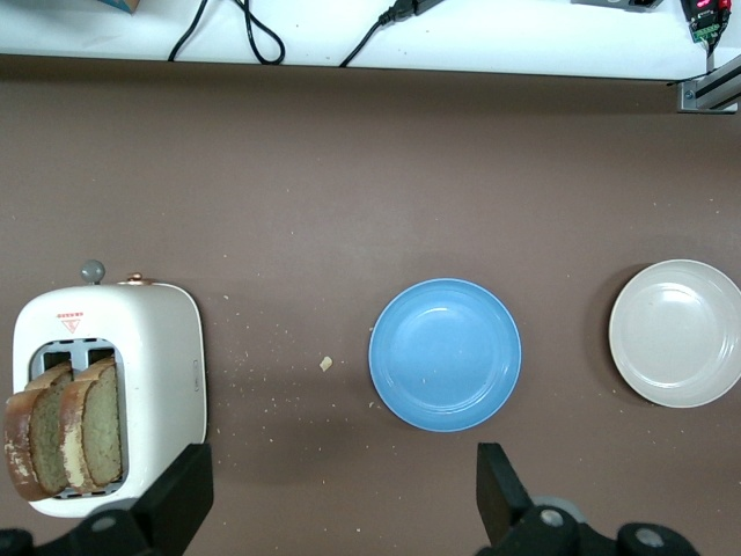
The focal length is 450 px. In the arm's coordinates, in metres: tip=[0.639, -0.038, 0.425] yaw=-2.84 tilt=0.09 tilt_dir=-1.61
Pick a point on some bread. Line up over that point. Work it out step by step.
Bread: pixel (64, 423)
Spot straight below the gripper: (358, 328)
Gap right in the image ≈ -0.238 m
Gap up in the image ≈ -0.047 m
Image right, in the arm's axes = (cos(yaw), sin(yaw)) = (cos(-2.84), sin(-2.84)) = (-0.955, -0.297)
Image up, in the arm's axes = (-sin(yaw), cos(yaw)) = (0.297, -0.955)
Move = gap right · image right + gap up · image up = -0.238 · (-0.955, -0.297) + (-0.047) · (0.297, -0.955) = (0.213, 0.116) m
New position = tip + move = (0.639, -0.038) + (0.213, 0.116) = (0.852, 0.078) m
Length of the move = √(0.213² + 0.116²) = 0.243 m
Already lined up (within 0.02 m)? 0.243 ≥ 0.02, so no
